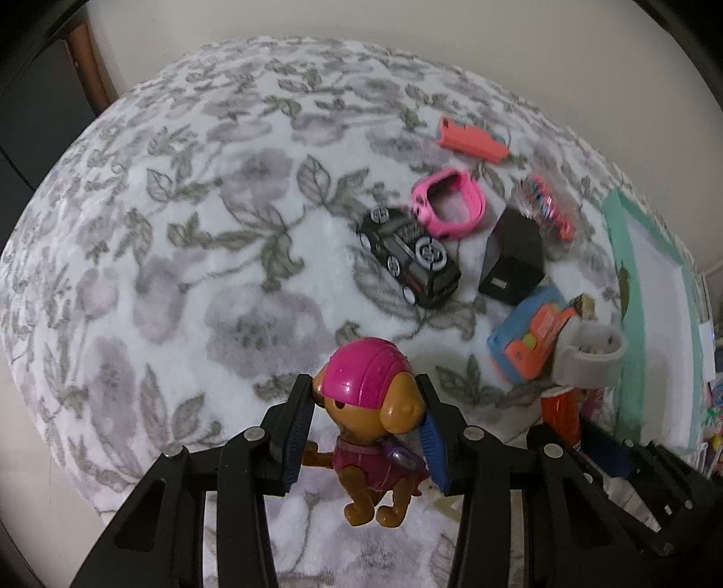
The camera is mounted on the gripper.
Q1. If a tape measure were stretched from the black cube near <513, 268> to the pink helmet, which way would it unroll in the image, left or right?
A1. Left

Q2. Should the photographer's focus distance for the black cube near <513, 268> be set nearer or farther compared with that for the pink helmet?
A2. Farther

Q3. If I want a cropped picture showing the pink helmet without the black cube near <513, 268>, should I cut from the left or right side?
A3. Right

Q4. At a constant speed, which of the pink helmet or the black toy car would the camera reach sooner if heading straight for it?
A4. The pink helmet

